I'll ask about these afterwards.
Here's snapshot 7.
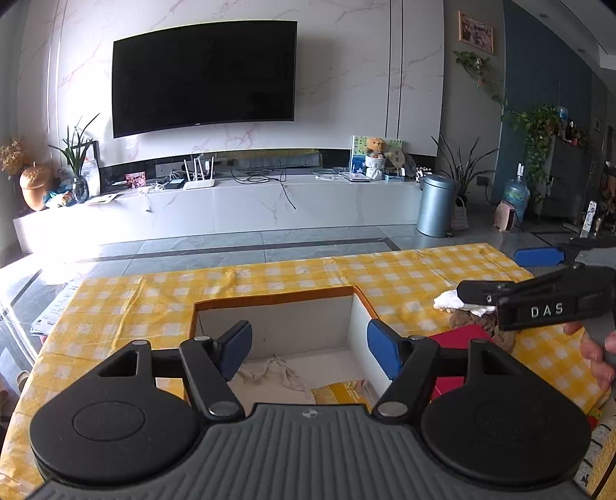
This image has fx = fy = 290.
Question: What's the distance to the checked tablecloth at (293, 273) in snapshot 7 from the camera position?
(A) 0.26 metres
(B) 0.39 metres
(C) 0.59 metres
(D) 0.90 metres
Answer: (C)

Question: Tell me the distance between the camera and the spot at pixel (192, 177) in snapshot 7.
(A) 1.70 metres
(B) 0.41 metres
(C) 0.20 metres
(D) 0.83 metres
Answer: (A)

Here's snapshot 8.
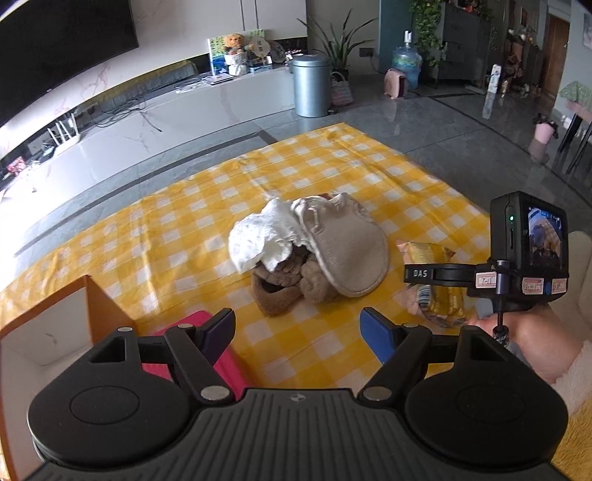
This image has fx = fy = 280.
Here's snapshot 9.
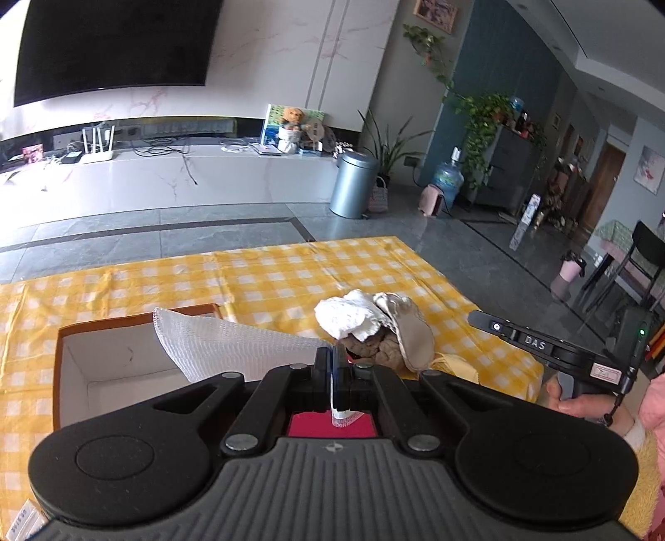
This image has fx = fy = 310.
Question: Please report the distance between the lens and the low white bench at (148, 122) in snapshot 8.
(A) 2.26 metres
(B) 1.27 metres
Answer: (B)

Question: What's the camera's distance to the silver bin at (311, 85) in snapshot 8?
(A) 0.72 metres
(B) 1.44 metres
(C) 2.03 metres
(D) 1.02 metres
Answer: (B)

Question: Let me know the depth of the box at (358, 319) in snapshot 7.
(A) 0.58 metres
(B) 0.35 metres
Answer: (B)

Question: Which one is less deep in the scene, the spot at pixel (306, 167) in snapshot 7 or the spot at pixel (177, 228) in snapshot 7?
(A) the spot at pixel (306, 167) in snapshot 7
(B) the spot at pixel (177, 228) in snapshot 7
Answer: (B)

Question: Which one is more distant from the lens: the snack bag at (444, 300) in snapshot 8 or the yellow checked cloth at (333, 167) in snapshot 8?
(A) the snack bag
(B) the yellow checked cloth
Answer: (B)

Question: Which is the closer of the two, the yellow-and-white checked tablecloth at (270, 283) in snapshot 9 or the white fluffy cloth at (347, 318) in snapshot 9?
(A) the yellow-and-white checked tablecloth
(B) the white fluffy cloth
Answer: (B)

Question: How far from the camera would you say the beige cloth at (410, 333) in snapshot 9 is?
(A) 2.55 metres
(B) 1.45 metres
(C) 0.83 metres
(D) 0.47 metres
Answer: (D)

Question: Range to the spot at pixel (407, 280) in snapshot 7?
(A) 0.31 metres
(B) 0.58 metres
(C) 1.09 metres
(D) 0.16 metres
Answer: (B)

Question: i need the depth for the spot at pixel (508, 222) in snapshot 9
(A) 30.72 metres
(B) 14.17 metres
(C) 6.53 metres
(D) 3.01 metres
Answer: (D)

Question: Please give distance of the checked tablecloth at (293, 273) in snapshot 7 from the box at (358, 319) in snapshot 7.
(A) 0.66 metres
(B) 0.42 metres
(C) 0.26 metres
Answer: (C)

